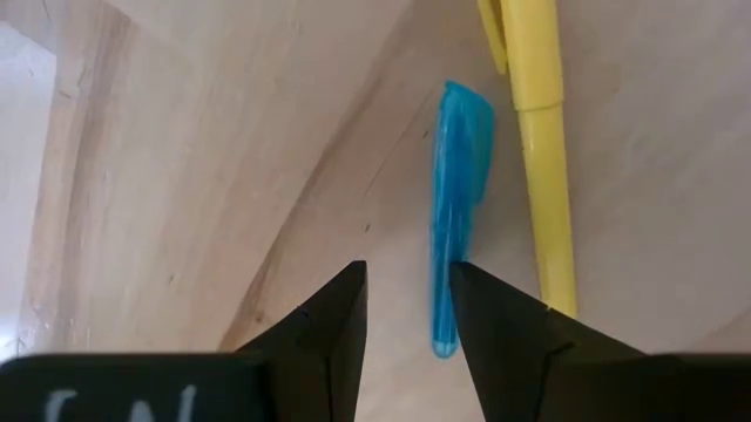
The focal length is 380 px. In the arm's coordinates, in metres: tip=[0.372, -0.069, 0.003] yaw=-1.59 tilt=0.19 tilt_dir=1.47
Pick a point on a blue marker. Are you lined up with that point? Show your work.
Blue marker: at (457, 211)
Spot straight below the gripper: (419, 252)
Offset right in the picture ≈ 0.012 m
Offset up in the picture ≈ 0.017 m
Picture right, in the arm's axes = (cos(yaw), sin(yaw)) = (cos(-1.59), sin(-1.59)) = (-0.019, -1.000)
Picture up, in the arm's axes = (-sin(yaw), cos(yaw)) = (1.000, -0.019)
Move = offset right * picture right + offset up * picture up = 0.012 * (-0.019, -1.000) + 0.017 * (1.000, -0.019) = (0.017, -0.012) m
New position = tip + move = (0.372, -0.069) + (0.017, -0.012) = (0.389, -0.081) m
Distance to move = sqrt(0.017^2 + (-0.012)^2) = 0.021 m
Lined up (within 0.02 m)? 0.021 >= 0.02, so no
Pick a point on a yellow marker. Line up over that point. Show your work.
Yellow marker: at (542, 154)
Spot straight below the gripper: (419, 252)
Offset right in the picture ≈ 0.032 m
Offset up in the picture ≈ 0.037 m
Picture right, in the arm's axes = (cos(yaw), sin(yaw)) = (cos(-1.59), sin(-1.59)) = (-0.019, -1.000)
Picture up, in the arm's axes = (-sin(yaw), cos(yaw)) = (1.000, -0.019)
Move = offset right * picture right + offset up * picture up = 0.032 * (-0.019, -1.000) + 0.037 * (1.000, -0.019) = (0.036, -0.033) m
New position = tip + move = (0.372, -0.069) + (0.036, -0.033) = (0.408, -0.102) m
Distance to move = sqrt(0.036^2 + (-0.033)^2) = 0.049 m
Lined up to begin with (within 0.02 m)? 0.049 >= 0.02, so no
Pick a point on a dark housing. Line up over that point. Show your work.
Dark housing: at (119, 393)
Spot straight below the gripper: (419, 252)
Offset right in the picture ≈ -0.020 m
Offset up in the picture ≈ 0.026 m (measured in the arm's xy plane; from this camera angle, the point appears below the landing spot)
Picture right, in the arm's axes = (cos(yaw), sin(yaw)) = (cos(-1.59), sin(-1.59)) = (-0.019, -1.000)
Picture up, in the arm's axes = (-sin(yaw), cos(yaw)) = (1.000, -0.019)
Move = offset right * picture right + offset up * picture up = -0.020 * (-0.019, -1.000) + 0.026 * (1.000, -0.019) = (0.026, 0.020) m
New position = tip + move = (0.372, -0.069) + (0.026, 0.020) = (0.398, -0.049) m
Distance to move = sqrt(0.026^2 + 0.020^2) = 0.033 m
Lined up to begin with (within 0.02 m)? 0.033 >= 0.02, so no
